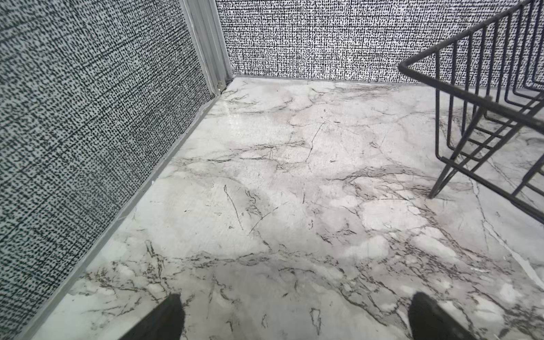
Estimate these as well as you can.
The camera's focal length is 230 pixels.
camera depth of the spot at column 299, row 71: 450 millimetres
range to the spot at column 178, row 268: 208 millimetres
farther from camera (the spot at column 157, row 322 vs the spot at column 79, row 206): The spot at column 79, row 206
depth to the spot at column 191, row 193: 265 millimetres
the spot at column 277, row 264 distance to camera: 196 millimetres
